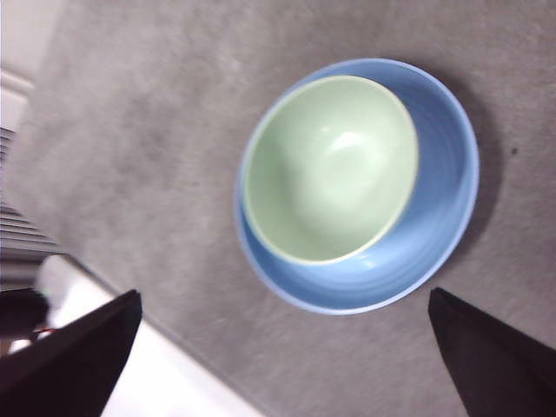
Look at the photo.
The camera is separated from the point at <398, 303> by 29 centimetres.
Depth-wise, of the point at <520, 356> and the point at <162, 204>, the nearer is the point at <520, 356>.
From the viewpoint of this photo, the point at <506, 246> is 26 centimetres away.
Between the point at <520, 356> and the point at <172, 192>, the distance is 40 centimetres.
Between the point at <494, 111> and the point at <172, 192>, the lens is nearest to the point at <494, 111>.
